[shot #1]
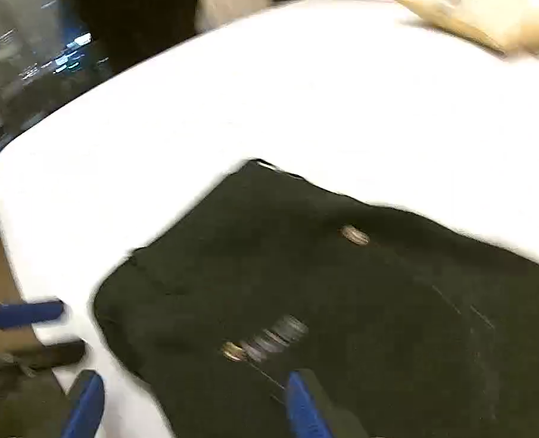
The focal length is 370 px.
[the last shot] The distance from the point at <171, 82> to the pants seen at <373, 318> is 71.9 centimeters.
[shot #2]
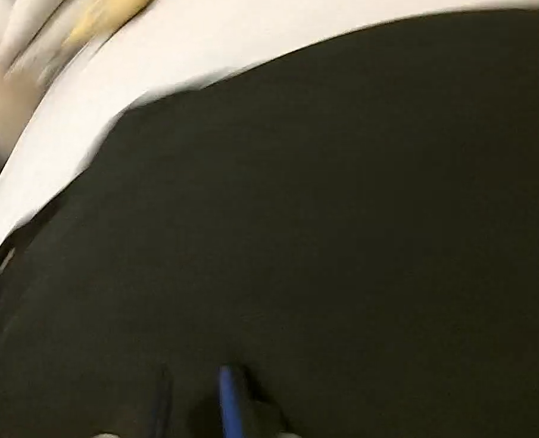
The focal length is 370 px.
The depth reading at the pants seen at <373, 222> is 12.2 centimeters.
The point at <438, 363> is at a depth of 9.0 centimeters.
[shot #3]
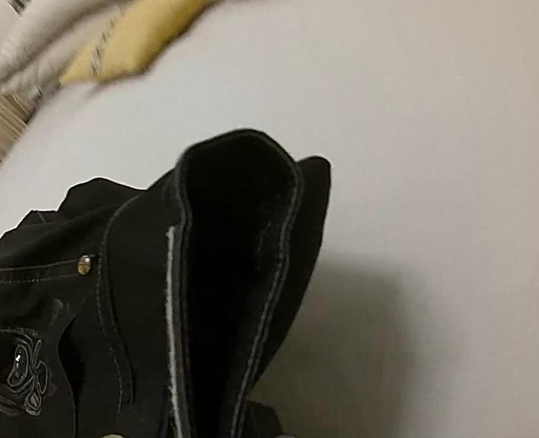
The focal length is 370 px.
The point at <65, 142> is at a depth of 76.7 centimeters.
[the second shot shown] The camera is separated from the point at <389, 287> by 10.9 centimeters.
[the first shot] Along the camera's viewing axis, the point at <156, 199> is 41.2 centimeters out.
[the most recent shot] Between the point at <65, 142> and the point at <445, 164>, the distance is 80.6 centimeters.
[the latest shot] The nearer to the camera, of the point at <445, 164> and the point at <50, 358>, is the point at <50, 358>.
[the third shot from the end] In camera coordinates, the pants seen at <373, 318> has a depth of 21.1 centimeters.
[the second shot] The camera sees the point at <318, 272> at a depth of 12.4 centimeters.
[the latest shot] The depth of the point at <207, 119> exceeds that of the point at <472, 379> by 29.8 centimeters.
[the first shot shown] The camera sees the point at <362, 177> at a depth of 36.8 centimeters.
